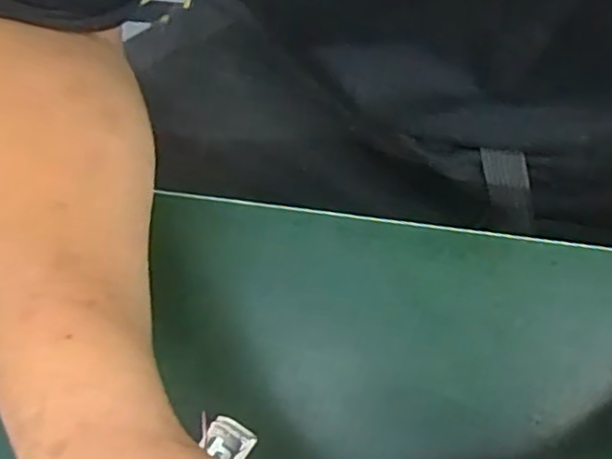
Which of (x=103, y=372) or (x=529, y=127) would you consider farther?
(x=529, y=127)

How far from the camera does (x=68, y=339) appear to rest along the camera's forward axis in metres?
0.238

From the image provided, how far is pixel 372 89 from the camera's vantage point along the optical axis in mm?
368

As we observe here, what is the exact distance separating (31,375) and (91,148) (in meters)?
0.104

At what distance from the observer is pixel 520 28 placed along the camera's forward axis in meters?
0.278

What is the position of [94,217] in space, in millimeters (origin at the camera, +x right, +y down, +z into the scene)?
(-84, -4, 286)

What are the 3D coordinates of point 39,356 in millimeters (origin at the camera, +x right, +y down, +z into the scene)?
(-89, 45, 239)

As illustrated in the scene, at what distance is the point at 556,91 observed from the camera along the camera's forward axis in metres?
0.308

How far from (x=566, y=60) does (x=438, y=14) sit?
6.4 centimetres

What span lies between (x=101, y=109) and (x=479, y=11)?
0.578ft

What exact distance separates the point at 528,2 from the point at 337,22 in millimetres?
103

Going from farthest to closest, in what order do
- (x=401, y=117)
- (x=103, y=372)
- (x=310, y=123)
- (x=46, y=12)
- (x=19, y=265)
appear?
(x=310, y=123) → (x=401, y=117) → (x=46, y=12) → (x=19, y=265) → (x=103, y=372)

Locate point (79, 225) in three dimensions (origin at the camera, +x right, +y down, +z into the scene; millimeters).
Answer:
(-88, -1, 280)

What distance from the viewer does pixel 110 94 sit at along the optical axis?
32.3cm

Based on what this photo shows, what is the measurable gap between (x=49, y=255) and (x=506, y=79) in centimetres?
22.3

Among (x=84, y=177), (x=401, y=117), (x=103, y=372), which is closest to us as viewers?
(x=103, y=372)

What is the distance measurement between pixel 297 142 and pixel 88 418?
0.259 m

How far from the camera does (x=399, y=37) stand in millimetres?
321

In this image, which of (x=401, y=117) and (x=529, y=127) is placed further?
(x=401, y=117)

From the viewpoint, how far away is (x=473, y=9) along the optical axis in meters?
0.284

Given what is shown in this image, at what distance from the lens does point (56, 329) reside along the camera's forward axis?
24.1 cm

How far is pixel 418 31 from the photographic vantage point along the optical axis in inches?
12.28
